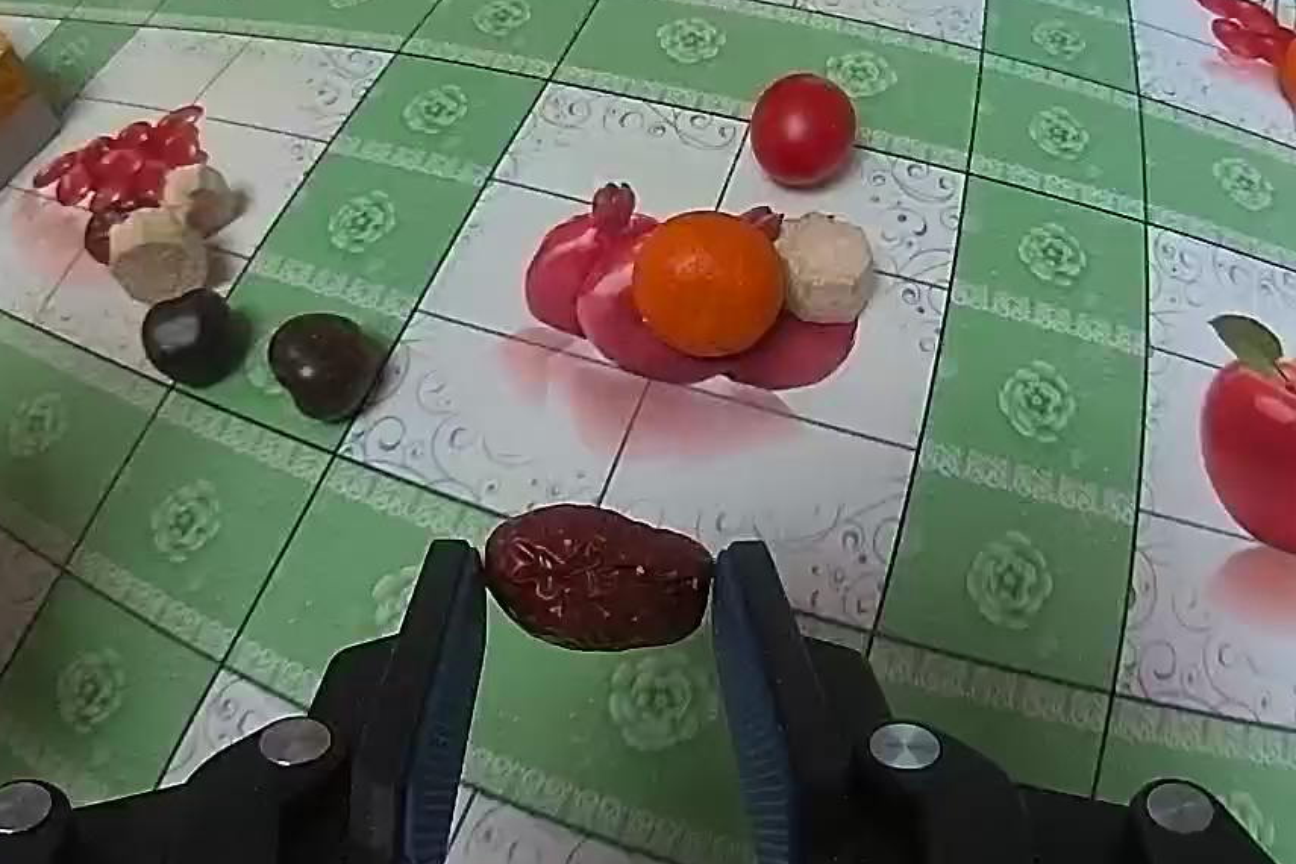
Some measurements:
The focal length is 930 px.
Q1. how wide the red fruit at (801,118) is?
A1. 0.03 m

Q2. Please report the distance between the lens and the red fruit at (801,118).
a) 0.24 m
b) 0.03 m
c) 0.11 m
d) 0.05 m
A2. a

